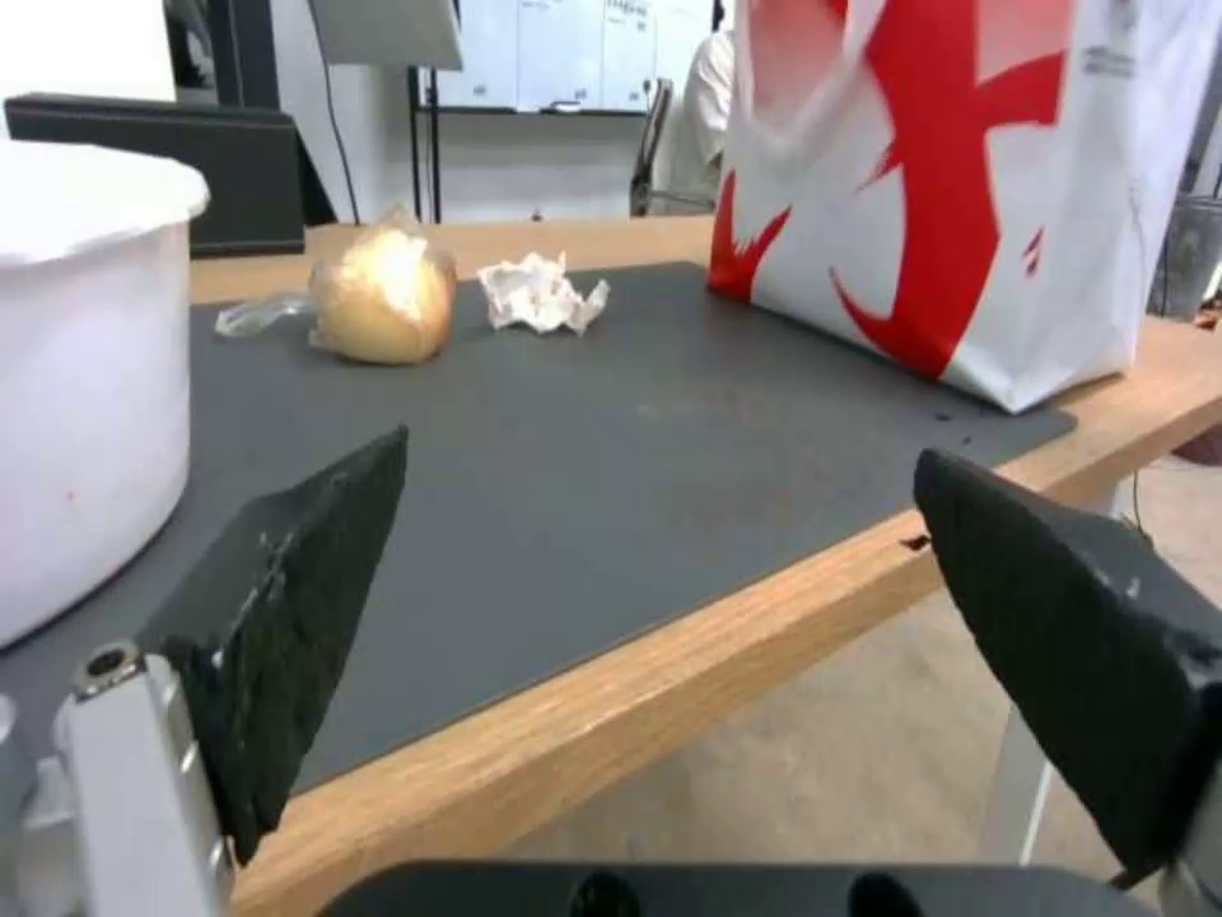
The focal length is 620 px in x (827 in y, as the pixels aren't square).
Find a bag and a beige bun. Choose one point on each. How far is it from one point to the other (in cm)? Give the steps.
Bag: at (952, 170), depth ≈ 36.3 cm
Beige bun: at (388, 294), depth ≈ 36.7 cm
Gap across the image ≈ 33.8 cm
Depth gap = 36.7 − 36.3 = 0.4 cm
Straight-line distance = √(gap across the image² + depth gap²) = √(33.8² + 0.4²) = 33.8 cm
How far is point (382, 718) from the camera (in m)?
0.17
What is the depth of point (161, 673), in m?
0.07
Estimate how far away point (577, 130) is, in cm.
318.9
